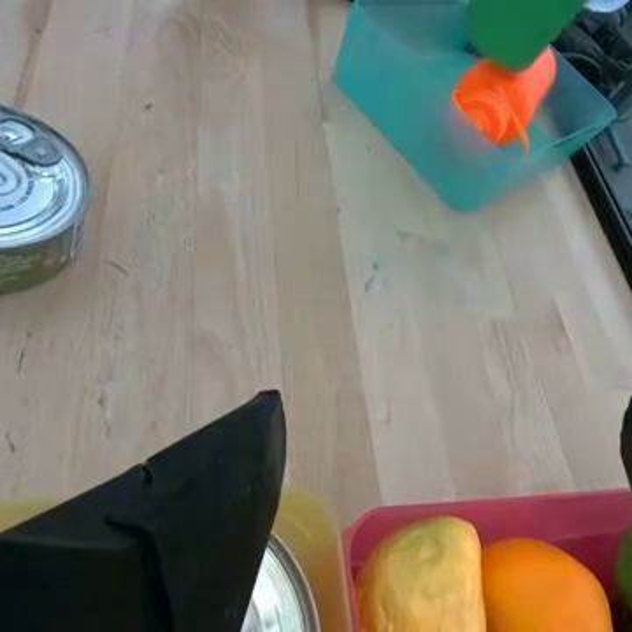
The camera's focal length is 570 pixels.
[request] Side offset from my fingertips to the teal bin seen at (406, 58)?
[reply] left by 0.3 cm
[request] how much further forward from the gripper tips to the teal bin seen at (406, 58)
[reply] 37.4 cm
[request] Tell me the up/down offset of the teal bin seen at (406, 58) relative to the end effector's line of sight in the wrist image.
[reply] up by 8.9 cm
